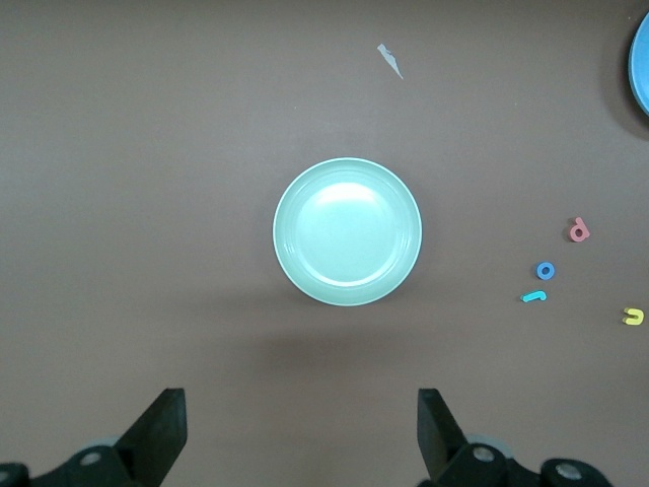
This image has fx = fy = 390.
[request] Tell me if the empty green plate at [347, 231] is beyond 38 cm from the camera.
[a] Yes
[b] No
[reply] a
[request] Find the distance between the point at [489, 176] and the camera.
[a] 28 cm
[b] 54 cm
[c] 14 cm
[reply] b
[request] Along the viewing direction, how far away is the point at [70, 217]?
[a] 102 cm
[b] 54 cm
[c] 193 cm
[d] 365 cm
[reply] b
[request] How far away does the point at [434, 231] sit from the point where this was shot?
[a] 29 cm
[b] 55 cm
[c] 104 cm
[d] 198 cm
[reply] b
